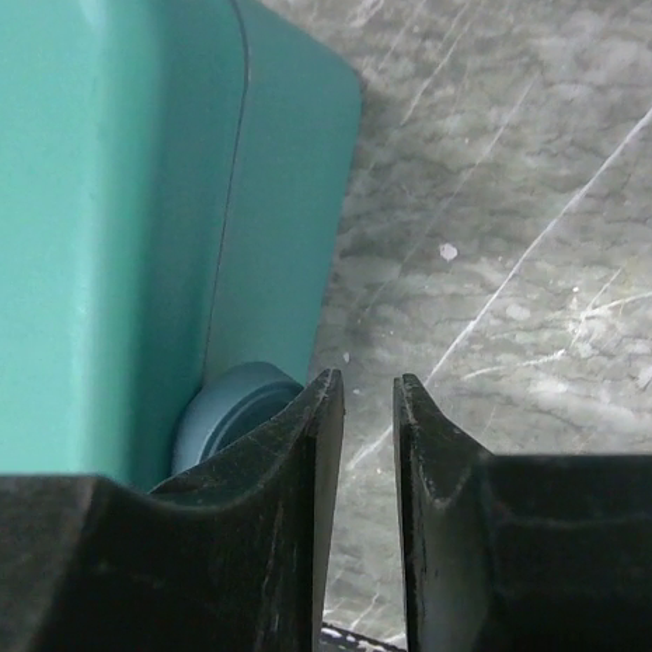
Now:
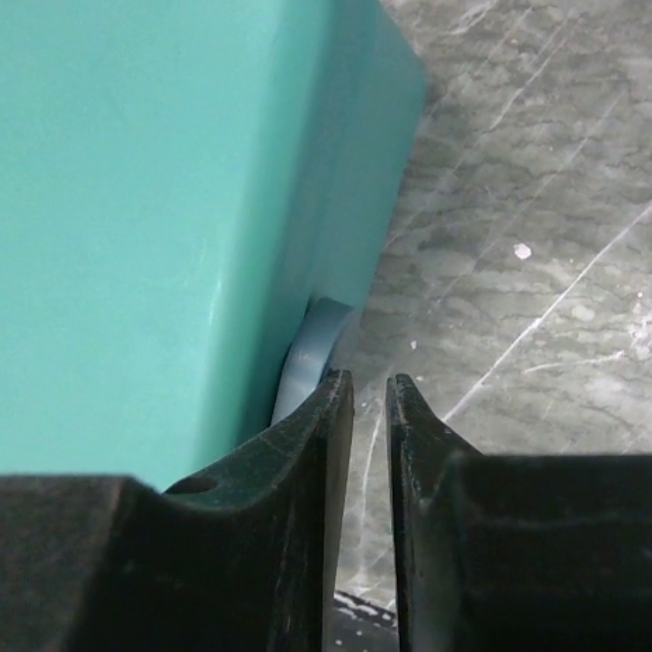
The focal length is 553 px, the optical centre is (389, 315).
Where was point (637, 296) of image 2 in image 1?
[572, 291]
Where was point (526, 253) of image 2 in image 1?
[452, 253]
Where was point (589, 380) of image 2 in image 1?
[532, 383]
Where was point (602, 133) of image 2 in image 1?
[518, 121]
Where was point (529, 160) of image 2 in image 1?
[445, 154]
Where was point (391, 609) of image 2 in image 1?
[357, 630]
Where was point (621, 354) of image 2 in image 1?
[562, 352]
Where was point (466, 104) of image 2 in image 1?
[373, 100]
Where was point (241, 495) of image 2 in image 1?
on the gripper
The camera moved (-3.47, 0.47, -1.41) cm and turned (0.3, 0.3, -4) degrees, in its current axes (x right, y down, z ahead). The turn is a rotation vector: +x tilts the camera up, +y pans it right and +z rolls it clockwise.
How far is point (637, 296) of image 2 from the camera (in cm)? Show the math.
Same point in image 1: (572, 291)
Lens distortion: small
With the camera's turn undone = (572, 291) rotated by (-0.3, -0.3, 4) degrees = (570, 307)
Parallax in x = 570 - 637 = -67 px
Pixels from centre = 570 - 389 = 181 px
Depth = (focal length * move right - pixels from centre * move ahead) / parallax = (553 * (-3.47) - 181 * (-1.41)) / (-67) = (-1918.91 - (-255.21)) / (-67) = -1663.7 / (-67) = 24.8 cm
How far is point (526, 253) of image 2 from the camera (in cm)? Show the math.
Same point in image 1: (452, 253)
Lens distortion: small
With the camera's turn undone = (452, 253) rotated by (-0.3, -0.3, 4) degrees = (453, 260)
Parallax in x = 453 - 526 = -73 px
Pixels from centre = 453 - 389 = 64 px
Depth = (focal length * move right - pixels from centre * move ahead) / parallax = (553 * (-3.47) - 64 * (-1.41)) / (-73) = (-1918.91 - (-90.24)) / (-73) = -1828.67 / (-73) = 25.1 cm
